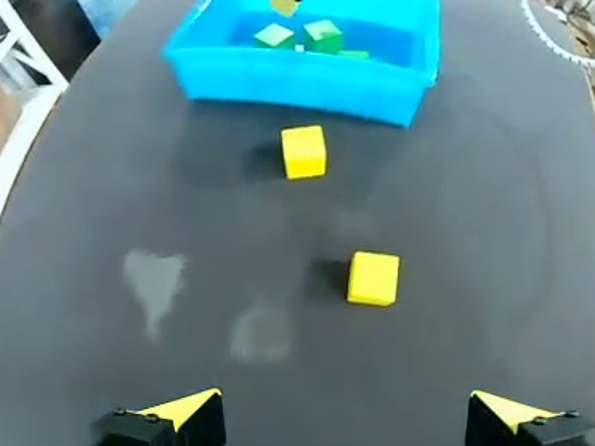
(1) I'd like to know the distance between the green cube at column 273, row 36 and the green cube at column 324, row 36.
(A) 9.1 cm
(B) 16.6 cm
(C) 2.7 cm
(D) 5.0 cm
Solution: D
